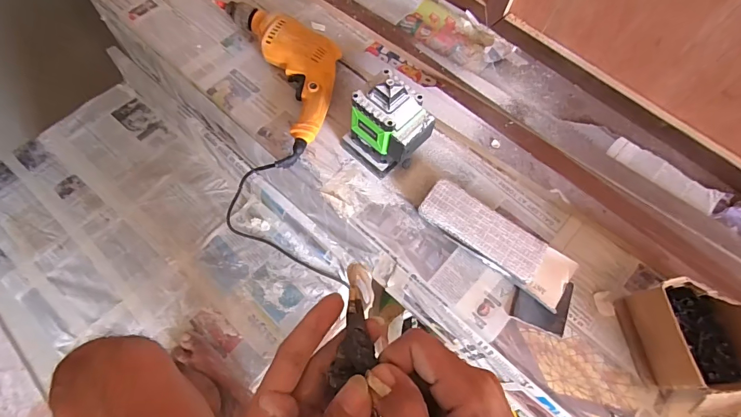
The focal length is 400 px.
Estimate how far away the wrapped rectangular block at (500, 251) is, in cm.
60.5
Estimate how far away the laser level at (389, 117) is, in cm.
60.4
